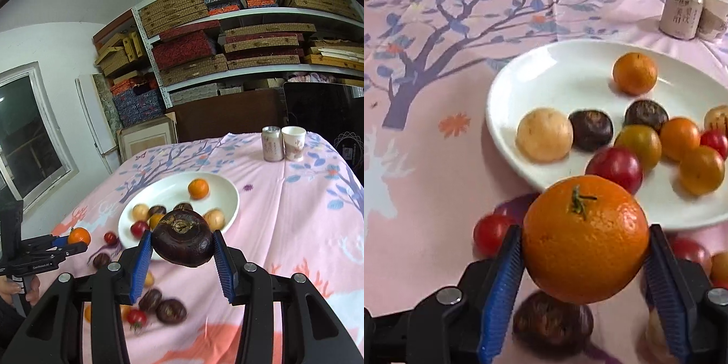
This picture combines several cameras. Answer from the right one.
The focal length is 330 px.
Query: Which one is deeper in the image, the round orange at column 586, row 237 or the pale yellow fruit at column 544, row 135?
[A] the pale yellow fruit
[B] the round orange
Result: [A]
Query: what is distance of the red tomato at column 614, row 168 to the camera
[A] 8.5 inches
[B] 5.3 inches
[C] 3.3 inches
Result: [A]
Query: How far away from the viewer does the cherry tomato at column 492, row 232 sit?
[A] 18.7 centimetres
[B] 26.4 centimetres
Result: [A]
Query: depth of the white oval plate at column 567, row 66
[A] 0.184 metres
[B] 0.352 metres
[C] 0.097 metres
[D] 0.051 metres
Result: [B]
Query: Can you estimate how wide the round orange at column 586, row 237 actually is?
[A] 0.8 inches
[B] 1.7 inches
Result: [B]
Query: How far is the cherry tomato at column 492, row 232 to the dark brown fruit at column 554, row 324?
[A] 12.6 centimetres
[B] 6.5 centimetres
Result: [B]
